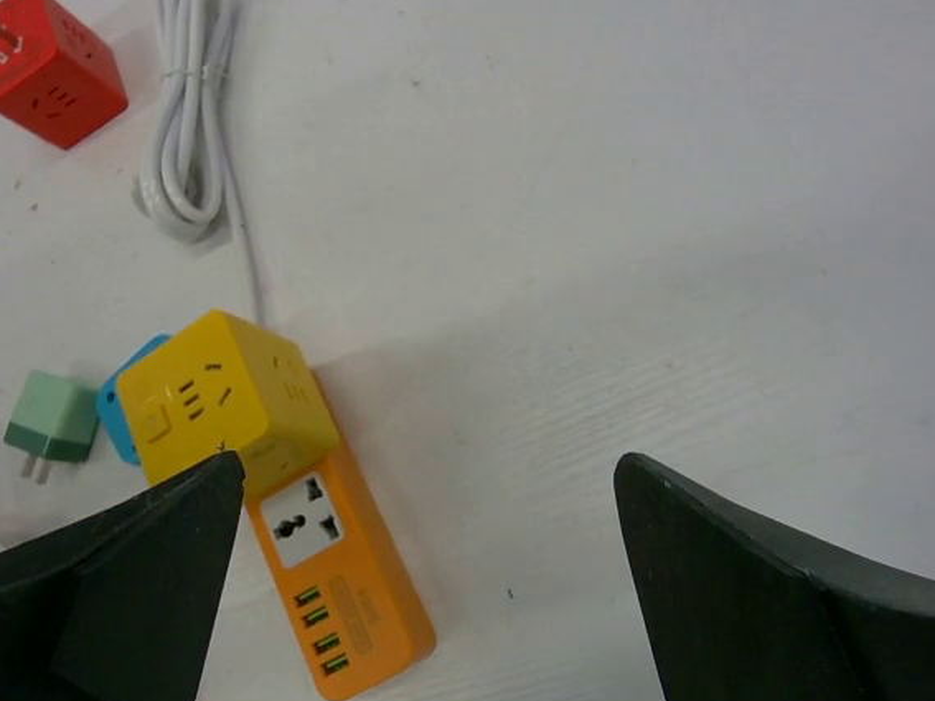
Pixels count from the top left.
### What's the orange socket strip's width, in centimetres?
The width across the orange socket strip works out to 5.4 cm.

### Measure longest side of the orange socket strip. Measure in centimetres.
The span of the orange socket strip along its longest direction is 9.5 cm.

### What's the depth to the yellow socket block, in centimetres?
The camera is separated from the yellow socket block by 24.7 cm.

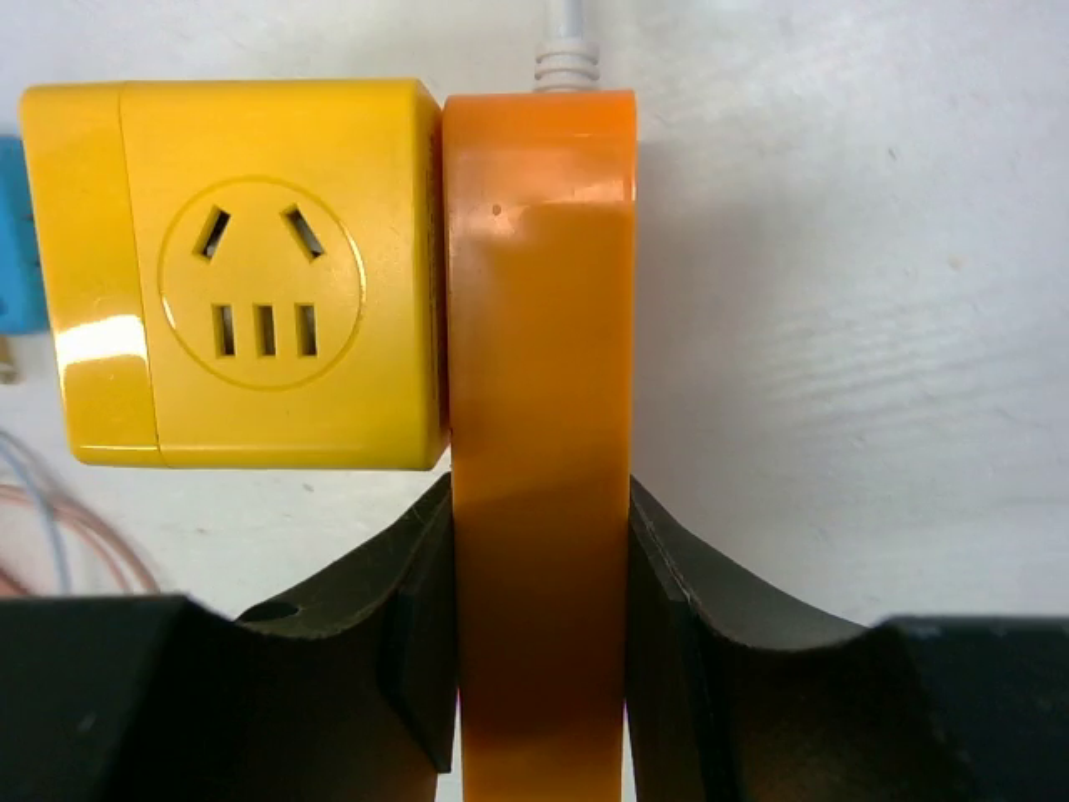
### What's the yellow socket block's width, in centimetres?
The width across the yellow socket block works out to 6.0 cm.

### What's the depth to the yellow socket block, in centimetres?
The camera is separated from the yellow socket block by 9.6 cm.

